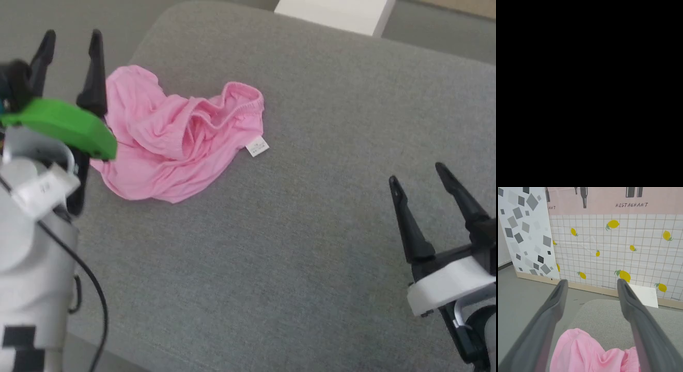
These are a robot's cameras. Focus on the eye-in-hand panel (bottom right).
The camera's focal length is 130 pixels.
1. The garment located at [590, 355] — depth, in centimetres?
22.0 centimetres
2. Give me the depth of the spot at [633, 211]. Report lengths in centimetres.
68.6 centimetres
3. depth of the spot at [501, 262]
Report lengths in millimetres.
1497 millimetres
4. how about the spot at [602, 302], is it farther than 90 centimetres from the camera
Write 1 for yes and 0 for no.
0
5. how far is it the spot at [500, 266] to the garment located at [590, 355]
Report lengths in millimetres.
1706 millimetres
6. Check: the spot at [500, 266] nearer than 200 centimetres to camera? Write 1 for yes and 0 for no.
1
